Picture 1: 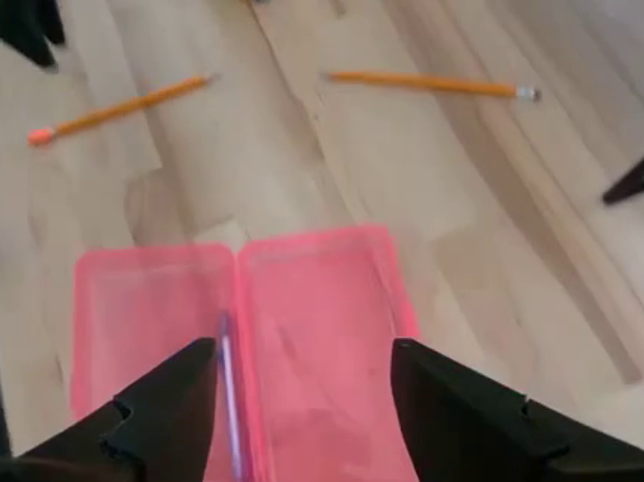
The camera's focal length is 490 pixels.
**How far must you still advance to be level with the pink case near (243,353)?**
24.7 centimeters.

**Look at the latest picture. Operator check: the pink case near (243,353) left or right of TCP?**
Left.

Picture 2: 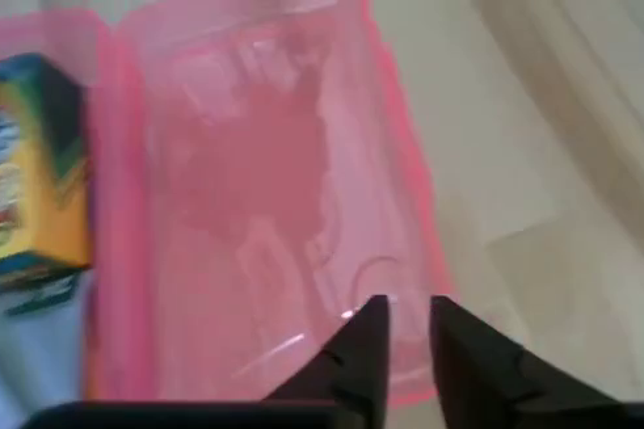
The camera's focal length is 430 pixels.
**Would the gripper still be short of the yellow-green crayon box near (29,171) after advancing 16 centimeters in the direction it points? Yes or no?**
No.

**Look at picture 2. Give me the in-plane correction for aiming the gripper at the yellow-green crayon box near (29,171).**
Left: 15.8 centimeters, up: 2.0 centimeters.

